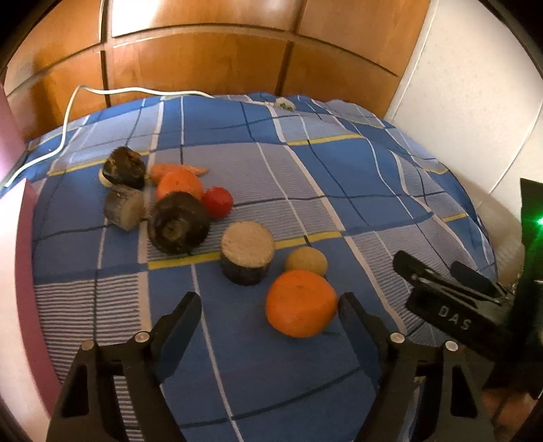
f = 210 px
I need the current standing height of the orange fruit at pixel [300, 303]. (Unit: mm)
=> 34
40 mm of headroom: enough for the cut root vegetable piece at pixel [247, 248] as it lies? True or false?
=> true
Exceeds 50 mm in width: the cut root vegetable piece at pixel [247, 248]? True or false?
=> false
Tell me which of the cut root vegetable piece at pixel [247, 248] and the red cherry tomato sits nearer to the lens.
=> cut root vegetable piece
